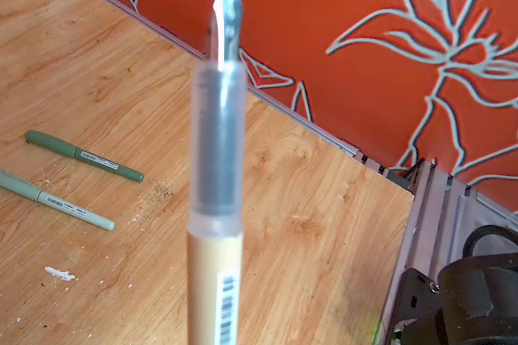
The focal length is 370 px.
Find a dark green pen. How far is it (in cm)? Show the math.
Pixel: (33, 136)
Edges: (25, 133), (143, 178)
Size in pixels = sqrt((143 - 25)**2 + (178 - 133)**2) = 126 px
Actual size ~ 14.0 cm
Distance from the camera = focal length * actual size / size in pixels = 370 * 14.0 / 126 = 41.1 cm
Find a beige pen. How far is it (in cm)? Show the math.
Pixel: (204, 253)
Edges: (187, 245), (242, 246)
Size in pixels = sqrt((242 - 187)**2 + (246 - 245)**2) = 55 px
Actual size ~ 1.1 cm
Distance from the camera = focal length * actual size / size in pixels = 370 * 1.1 / 55 = 7.4 cm
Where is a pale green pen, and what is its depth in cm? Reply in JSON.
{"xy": [4, 180], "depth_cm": 37.6}
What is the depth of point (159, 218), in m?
0.407
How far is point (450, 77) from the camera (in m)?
0.498
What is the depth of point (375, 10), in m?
0.494
